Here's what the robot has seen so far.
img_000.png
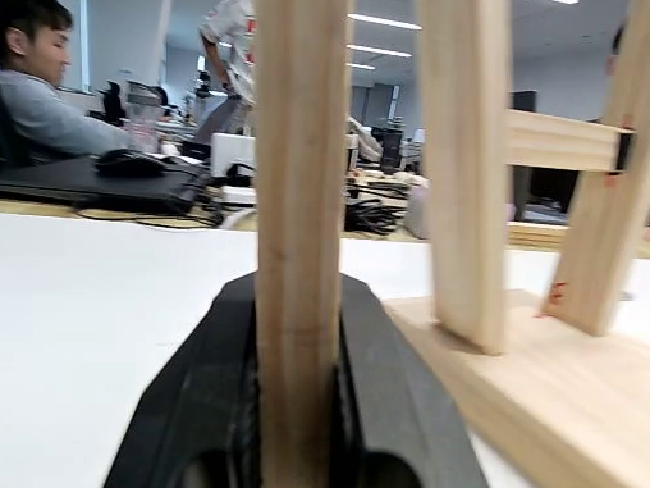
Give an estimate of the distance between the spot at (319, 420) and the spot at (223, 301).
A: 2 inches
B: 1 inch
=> B: 1 inch
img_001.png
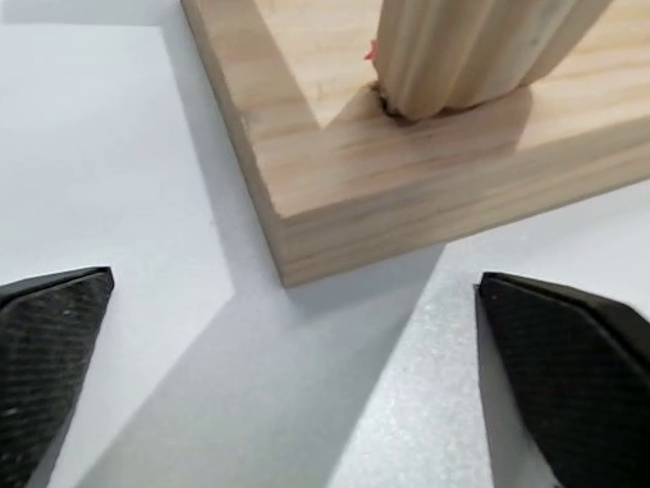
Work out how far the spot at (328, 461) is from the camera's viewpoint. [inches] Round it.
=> 3 inches
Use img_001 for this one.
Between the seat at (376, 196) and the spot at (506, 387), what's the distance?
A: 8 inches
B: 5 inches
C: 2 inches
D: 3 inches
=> C: 2 inches
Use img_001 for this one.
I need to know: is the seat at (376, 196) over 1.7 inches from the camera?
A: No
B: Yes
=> B: Yes
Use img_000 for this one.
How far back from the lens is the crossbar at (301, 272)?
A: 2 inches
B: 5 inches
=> A: 2 inches
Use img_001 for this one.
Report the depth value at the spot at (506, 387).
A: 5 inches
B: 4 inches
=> B: 4 inches
